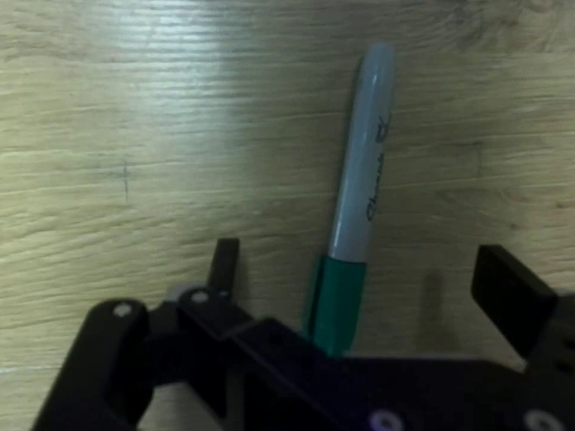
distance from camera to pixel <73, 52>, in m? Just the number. 0.18
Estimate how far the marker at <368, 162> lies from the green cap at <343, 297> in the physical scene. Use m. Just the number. 0.06
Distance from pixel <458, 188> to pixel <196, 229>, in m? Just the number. 0.12
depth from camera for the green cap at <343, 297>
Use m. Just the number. 0.18
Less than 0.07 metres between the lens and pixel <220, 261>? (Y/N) N.
